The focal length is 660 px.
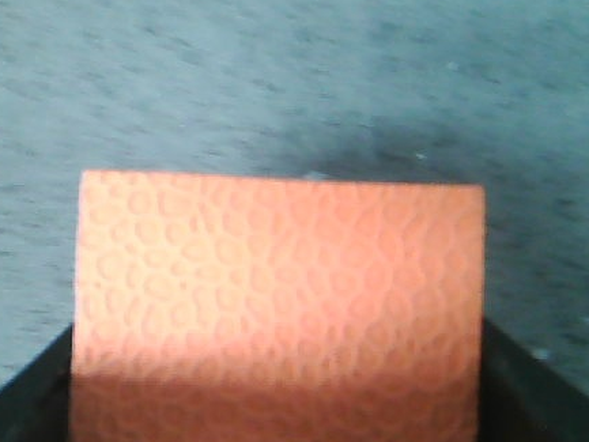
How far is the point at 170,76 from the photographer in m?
0.226

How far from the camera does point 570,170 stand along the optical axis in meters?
0.207

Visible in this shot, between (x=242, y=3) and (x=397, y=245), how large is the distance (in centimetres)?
16.0

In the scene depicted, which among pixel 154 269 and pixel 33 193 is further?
pixel 33 193

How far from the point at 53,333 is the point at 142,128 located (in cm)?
7.4

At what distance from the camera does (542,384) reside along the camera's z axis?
8.5cm

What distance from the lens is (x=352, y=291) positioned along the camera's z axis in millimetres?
90

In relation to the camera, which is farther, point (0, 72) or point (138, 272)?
point (0, 72)

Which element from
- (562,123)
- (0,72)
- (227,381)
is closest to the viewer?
(227,381)

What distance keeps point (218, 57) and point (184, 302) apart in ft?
0.493

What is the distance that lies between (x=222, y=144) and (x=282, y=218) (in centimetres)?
13.4

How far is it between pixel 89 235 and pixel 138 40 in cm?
15.4

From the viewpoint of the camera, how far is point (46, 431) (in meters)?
0.082

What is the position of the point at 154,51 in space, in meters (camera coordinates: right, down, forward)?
(-0.049, -0.059, 0.228)

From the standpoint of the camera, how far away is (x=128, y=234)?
92 millimetres

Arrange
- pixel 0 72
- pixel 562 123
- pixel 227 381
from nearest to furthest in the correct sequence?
pixel 227 381
pixel 562 123
pixel 0 72

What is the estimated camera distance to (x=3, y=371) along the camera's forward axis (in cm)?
22.1

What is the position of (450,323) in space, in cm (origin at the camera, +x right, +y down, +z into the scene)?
(2.1, 1.3, 9.0)

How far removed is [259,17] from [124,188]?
14.8cm

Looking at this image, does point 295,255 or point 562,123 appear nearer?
point 295,255

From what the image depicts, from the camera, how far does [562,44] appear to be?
0.211 meters

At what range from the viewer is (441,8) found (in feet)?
0.712

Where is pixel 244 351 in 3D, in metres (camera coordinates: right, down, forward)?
(-0.007, 0.017, 0.089)
